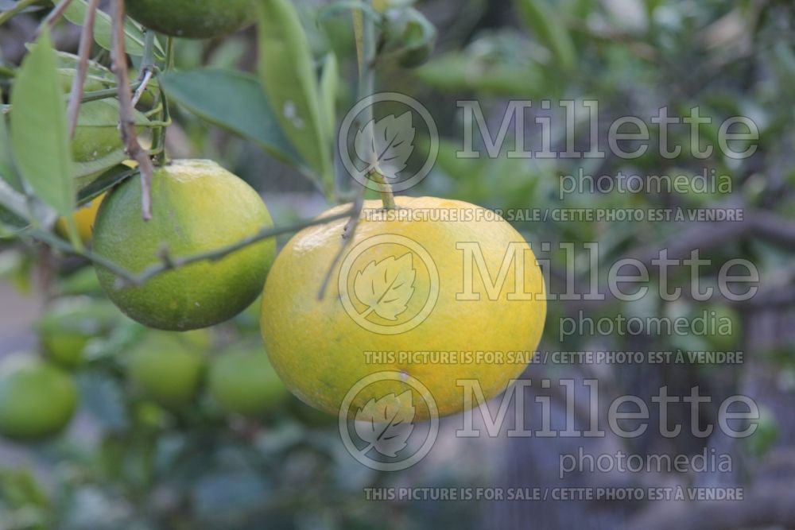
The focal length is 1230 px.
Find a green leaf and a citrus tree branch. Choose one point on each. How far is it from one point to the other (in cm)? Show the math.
Green leaf: pixel (43, 129), depth ≈ 27.0 cm
Citrus tree branch: pixel (165, 253), depth ≈ 27.5 cm
Gap in the image plane ≈ 3.8 cm
Depth gap = 27.5 - 27.0 = 0.5 cm
Distance = sqrt(gap in the image plane^2 + depth gap^2) = sqrt(3.8^2 + 0.5^2) = 3.8 cm
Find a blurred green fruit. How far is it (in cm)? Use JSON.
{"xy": [75, 327], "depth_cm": 67.0}
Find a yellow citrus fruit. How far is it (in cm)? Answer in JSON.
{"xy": [404, 307], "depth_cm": 32.2}
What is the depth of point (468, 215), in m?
0.337
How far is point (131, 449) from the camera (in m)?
0.881
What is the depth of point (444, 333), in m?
0.322
